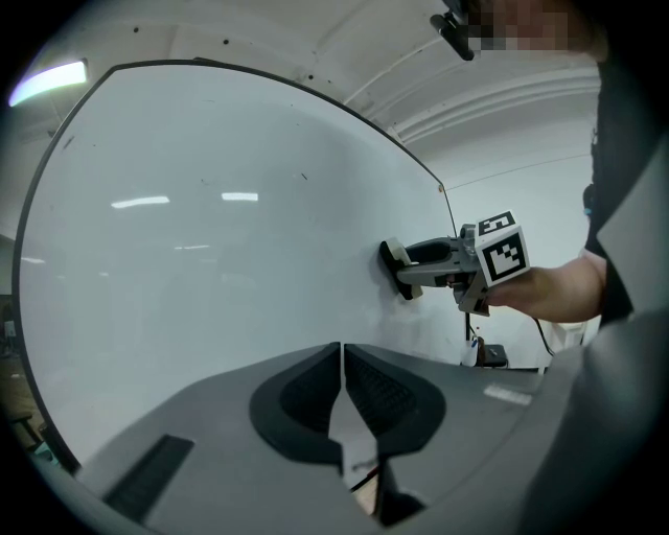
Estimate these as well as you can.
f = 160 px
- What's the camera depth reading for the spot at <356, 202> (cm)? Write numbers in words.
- Twenty-seven centimetres
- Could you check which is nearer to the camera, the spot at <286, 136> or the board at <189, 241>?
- The board at <189, 241>
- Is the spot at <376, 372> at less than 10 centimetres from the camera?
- Yes
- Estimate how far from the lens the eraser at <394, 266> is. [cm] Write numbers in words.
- Twenty-five centimetres
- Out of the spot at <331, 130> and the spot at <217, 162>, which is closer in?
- The spot at <217, 162>
